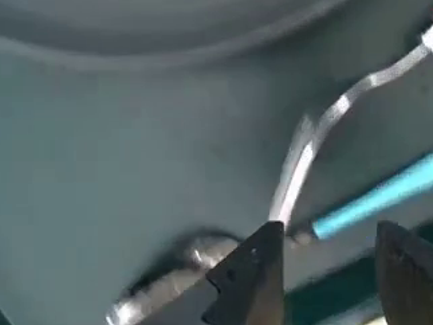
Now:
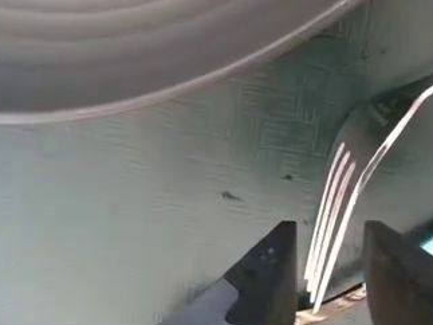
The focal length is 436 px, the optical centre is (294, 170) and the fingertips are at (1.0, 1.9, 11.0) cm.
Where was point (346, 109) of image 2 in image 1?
[309, 99]
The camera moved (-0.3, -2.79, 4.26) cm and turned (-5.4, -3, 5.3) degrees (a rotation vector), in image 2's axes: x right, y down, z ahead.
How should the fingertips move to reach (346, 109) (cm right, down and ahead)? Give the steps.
In image 1: (309, 99)
Lens distortion: small
Corrected for the turn = (309, 99) rotated by (5.4, 3, -5.3) degrees = (324, 54)
Disparity in y = 54 - 109 = -55 px
Pixels from centre = 54 - 170 = -116 px
Depth = (focal length * move down - pixels from centre * move ahead) / disparity = (436 * (-2.79) - (-116) * 4.26) / (-55) = (-1216.44 - (-494.16)) / (-55) = -722.28 / (-55) = 13.1 cm
Right of the camera = (x - centre x) * depth / focal length = (346 - 294) * 13.1 / 436 = 1.6 cm
Down from the camera = (y - centre y) * depth / focal length = (109 - 170) * 13.1 / 436 = -1.8 cm
From the fingertips = (right, down, depth) - fingertips = (1.6, -1.8, 13.1) - (1.0, 1.9, 11.0) = (0.6, -3.7, 2.1) cm
Between the fingers? no
